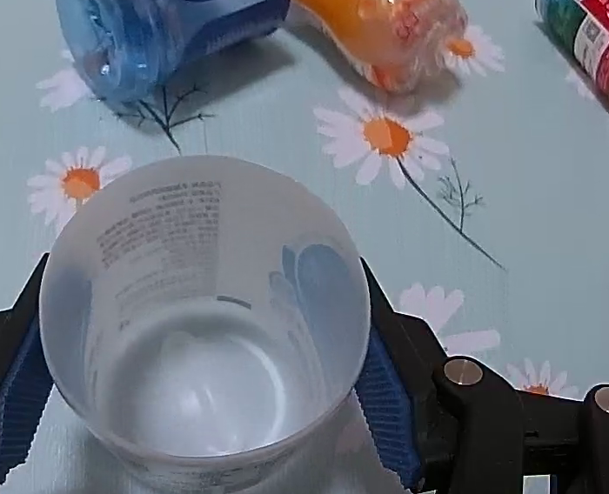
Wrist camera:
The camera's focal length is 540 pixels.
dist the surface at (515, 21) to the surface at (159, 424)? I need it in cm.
About 31.6 cm.

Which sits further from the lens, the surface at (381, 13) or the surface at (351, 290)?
The surface at (381, 13).

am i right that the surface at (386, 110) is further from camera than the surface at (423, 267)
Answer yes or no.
Yes.

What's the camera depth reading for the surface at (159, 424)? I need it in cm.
About 13.4 cm.

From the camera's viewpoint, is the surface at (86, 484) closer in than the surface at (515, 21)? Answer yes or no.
Yes.

